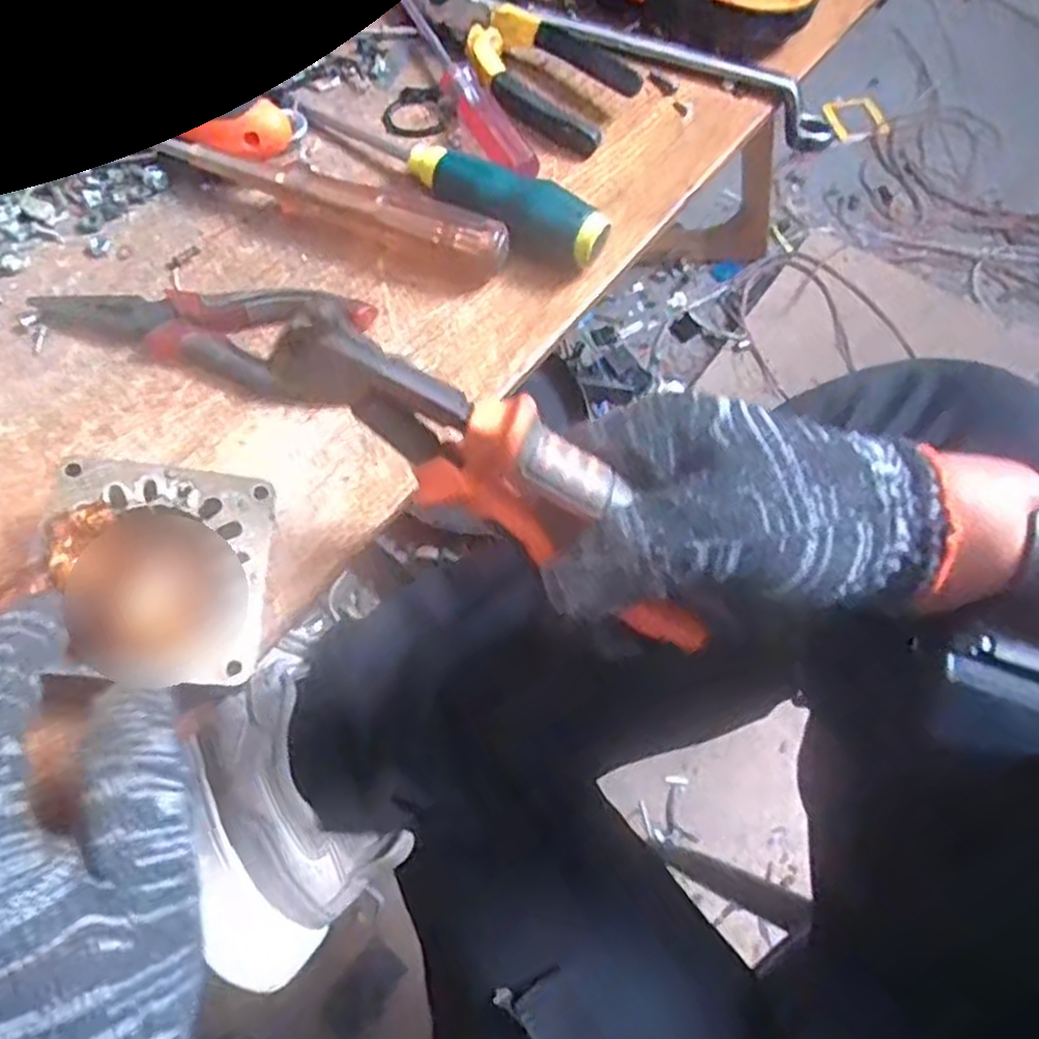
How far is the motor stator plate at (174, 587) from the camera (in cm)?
28.5
